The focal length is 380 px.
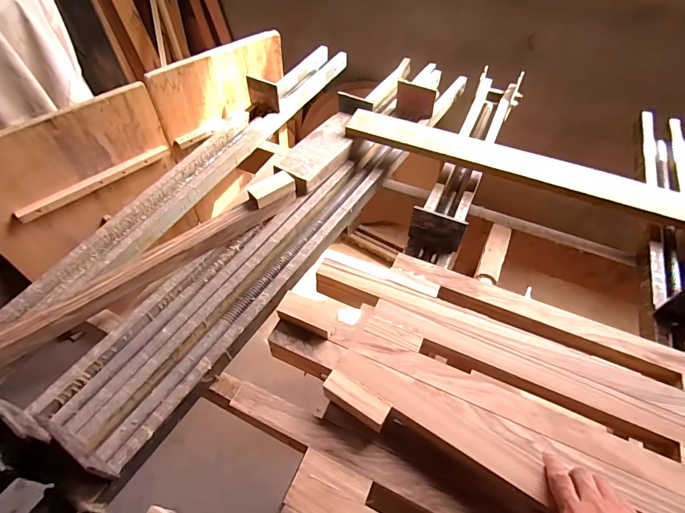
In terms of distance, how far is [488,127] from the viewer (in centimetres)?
117.3

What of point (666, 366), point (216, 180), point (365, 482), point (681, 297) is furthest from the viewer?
point (216, 180)

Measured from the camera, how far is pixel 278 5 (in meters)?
1.70

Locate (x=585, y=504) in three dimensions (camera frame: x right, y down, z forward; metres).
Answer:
(0.271, 0.278, 0.419)

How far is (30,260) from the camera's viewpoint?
106.2 cm

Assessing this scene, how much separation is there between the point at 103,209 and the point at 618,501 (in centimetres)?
132.0

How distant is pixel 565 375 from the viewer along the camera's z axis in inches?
24.03

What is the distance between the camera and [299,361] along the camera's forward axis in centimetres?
66.8

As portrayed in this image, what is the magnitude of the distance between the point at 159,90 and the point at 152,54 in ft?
3.33

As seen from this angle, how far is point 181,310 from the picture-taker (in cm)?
75.2

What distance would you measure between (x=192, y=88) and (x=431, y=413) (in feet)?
3.56

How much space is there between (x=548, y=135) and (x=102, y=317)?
1.75 meters

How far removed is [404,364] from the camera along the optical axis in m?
0.62

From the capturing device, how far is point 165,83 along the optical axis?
104.9cm

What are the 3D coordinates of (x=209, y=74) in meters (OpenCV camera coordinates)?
(-0.399, -0.548, 1.128)

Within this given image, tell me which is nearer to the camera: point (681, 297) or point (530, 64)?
point (681, 297)

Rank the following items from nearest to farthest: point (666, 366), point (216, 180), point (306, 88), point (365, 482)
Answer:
point (365, 482), point (666, 366), point (216, 180), point (306, 88)

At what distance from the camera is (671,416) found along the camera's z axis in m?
0.58

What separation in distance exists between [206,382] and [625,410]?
0.70 meters

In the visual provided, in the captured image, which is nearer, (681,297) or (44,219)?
(681,297)

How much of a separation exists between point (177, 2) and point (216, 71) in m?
1.05

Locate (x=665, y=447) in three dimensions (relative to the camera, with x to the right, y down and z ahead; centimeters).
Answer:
(48.1, 28.4, 55.8)

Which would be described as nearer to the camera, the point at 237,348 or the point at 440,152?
the point at 237,348
